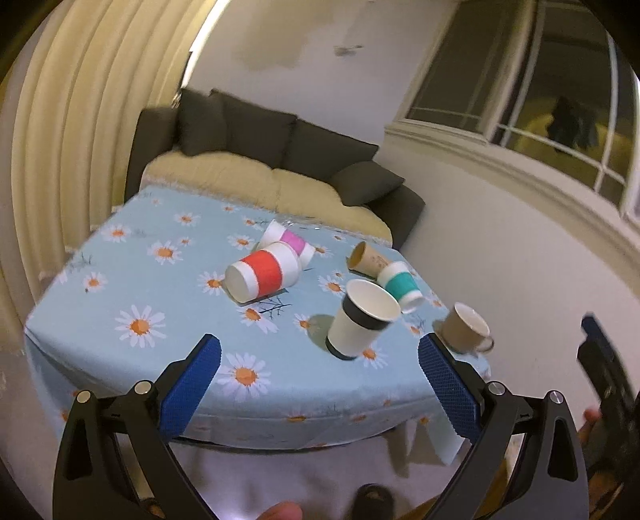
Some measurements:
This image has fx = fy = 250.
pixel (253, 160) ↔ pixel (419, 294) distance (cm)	111.5
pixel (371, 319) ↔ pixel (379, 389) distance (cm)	10.9
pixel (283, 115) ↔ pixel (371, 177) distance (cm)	62.3
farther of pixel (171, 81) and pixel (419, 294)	pixel (171, 81)
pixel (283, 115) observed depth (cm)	120.8
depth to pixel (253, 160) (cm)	119.5
